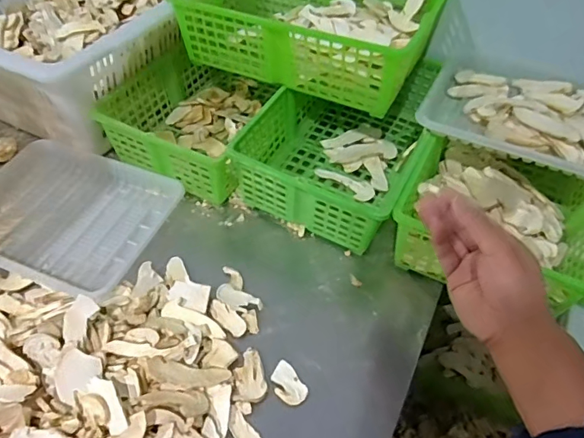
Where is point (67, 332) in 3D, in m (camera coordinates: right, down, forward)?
(-0.231, 0.117, 0.474)

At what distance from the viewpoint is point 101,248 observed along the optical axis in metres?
0.598

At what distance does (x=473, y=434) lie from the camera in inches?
40.35

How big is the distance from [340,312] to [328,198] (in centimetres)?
13.3

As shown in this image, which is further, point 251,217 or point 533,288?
point 251,217

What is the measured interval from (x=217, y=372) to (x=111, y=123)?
0.360 metres

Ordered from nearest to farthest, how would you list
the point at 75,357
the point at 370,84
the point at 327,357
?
the point at 75,357, the point at 327,357, the point at 370,84

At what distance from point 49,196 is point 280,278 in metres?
0.351

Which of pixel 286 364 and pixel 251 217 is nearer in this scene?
pixel 286 364

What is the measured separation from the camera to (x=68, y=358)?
1.513 ft

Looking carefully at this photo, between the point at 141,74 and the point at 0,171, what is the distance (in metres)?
0.252

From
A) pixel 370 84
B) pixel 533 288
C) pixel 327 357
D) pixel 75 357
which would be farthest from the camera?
pixel 370 84

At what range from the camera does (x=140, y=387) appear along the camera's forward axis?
1.503ft

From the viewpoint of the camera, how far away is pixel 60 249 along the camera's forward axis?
59.3 cm

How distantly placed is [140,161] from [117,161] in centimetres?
4.4

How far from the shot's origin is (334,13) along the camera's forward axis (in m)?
0.682

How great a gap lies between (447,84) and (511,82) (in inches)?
3.61

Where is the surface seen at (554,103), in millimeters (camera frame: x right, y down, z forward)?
(323, -143, 584)

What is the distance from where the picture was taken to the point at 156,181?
662 millimetres

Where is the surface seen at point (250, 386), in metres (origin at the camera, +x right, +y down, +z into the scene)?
(-0.043, 0.172, 0.483)

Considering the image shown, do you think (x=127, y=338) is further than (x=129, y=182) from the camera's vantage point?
No

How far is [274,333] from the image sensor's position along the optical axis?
1.748 ft

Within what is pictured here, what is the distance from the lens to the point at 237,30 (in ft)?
2.018
